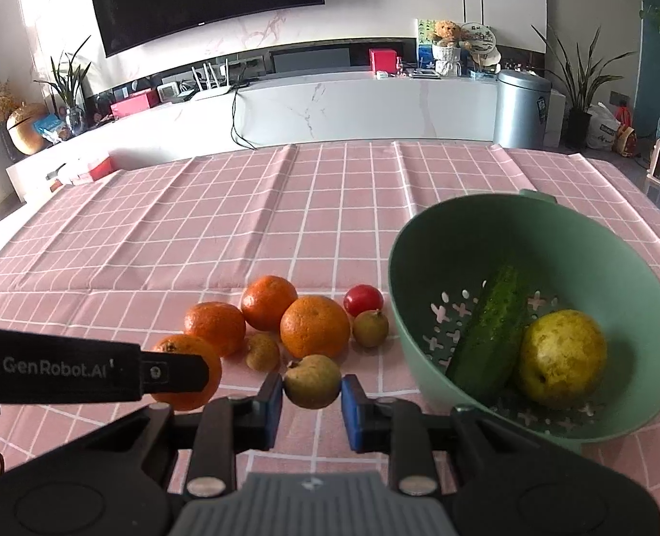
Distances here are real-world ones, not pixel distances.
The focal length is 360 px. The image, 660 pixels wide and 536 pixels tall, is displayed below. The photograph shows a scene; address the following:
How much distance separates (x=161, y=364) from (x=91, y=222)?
465 millimetres

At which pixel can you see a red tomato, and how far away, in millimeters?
(363, 299), 262 millimeters

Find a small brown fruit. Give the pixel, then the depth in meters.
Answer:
(311,381), 0.127 meters

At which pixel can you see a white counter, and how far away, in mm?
(366, 102), 1548 mm

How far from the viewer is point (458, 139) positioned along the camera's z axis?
1621 millimetres

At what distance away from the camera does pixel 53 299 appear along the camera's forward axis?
326 millimetres

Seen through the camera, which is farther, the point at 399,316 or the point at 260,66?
the point at 260,66

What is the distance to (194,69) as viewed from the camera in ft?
5.407

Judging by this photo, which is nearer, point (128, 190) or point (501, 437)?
point (501, 437)

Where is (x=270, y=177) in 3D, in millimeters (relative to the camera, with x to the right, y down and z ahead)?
(-79, -123, 475)

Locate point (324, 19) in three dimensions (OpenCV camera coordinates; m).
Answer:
(-0.010, -1.247, 1.496)

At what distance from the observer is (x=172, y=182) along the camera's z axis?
513mm

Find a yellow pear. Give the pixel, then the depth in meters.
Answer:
(561, 358), 0.164 meters

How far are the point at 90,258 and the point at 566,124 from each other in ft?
6.931

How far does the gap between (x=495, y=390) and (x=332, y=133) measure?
5.428 ft

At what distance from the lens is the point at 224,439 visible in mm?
70

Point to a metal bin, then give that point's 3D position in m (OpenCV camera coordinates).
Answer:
[521,107], at (0.809, -0.690, 1.260)

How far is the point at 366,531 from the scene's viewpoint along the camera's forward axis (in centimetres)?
4.3

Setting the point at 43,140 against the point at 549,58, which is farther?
the point at 43,140

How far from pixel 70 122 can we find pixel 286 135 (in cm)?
134.4

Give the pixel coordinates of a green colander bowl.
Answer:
[645,372]

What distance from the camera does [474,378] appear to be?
0.162 m

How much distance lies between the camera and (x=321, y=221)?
38.3 cm
